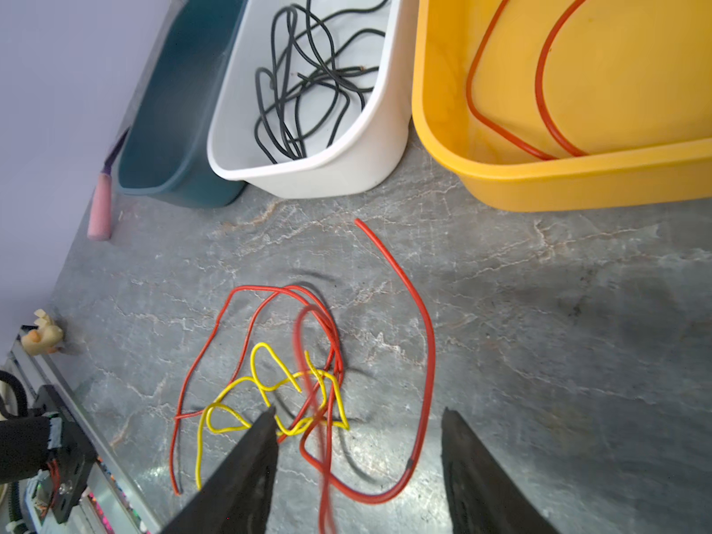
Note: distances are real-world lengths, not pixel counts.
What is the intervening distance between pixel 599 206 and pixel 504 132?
0.226 ft

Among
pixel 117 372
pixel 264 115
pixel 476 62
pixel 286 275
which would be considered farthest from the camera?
pixel 117 372

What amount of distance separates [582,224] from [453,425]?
127mm

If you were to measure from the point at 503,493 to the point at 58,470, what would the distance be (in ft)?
1.610

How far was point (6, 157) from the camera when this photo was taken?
50.6 cm

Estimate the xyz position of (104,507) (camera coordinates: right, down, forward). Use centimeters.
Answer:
(-25.4, 22.6, 31.2)

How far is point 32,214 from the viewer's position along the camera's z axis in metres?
0.540

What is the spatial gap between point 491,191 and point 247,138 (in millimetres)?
216

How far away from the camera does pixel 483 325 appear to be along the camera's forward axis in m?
0.168

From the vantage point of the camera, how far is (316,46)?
299 mm

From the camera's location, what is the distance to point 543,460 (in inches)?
5.61

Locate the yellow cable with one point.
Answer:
(259,352)

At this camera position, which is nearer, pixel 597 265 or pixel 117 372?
pixel 597 265

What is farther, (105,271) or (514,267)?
(105,271)

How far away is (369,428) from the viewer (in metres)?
0.188

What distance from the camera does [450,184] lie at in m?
0.197

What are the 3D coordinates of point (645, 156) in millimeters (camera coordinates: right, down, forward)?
(93, -33, 94)

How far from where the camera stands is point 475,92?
0.648 ft

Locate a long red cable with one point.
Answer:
(428, 352)
